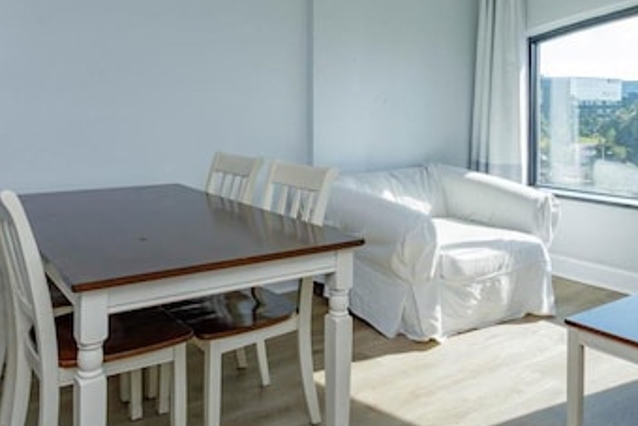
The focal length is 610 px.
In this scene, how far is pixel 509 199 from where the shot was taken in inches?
152

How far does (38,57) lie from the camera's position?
9.25 feet

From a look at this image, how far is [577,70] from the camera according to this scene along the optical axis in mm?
4400

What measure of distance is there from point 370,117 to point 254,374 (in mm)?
2049

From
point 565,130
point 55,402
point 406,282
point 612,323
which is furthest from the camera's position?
point 565,130

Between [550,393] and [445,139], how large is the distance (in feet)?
7.82

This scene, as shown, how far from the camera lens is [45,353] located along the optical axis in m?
1.66

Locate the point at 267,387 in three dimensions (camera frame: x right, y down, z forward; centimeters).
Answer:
(-23, 74, 267)

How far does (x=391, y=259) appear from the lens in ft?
10.5

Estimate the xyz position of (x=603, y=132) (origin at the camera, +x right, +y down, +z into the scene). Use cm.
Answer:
(197, -57, 431)

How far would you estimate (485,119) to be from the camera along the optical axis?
4649 mm

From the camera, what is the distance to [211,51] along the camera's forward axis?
3.37m

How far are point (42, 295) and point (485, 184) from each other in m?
3.05

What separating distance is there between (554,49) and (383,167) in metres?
1.58

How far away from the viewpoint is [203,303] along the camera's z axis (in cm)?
232

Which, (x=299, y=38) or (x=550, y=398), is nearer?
(x=550, y=398)

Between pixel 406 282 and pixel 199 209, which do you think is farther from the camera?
pixel 406 282

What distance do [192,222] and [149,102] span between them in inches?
49.5

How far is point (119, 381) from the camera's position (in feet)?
8.88

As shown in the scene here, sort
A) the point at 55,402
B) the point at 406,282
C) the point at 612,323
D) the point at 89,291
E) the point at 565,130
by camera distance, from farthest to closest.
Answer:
the point at 565,130
the point at 406,282
the point at 612,323
the point at 55,402
the point at 89,291

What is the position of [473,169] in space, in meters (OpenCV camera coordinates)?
(1.19, -0.35, 4.78)

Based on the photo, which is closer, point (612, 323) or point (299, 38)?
point (612, 323)

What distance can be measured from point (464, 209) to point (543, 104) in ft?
3.90
